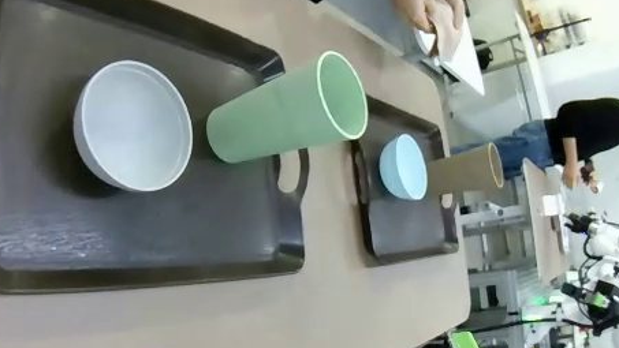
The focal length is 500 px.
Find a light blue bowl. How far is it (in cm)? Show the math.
Location: (402, 164)
Opposite edges: (395, 138), (410, 199)
Apparent span = sqrt((410 - 395)**2 + (199 - 138)**2) = 63 px
Physical span ~ 11.2 cm
Depth = focal length * physical span / apparent span = 500 * 11.2 / 63 = 88.9 cm
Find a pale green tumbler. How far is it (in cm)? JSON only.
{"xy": [310, 107], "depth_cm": 46.8}
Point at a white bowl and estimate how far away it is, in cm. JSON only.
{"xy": [131, 123], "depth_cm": 46.7}
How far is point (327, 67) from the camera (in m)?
0.506
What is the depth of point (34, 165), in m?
0.400
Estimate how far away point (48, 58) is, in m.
0.428
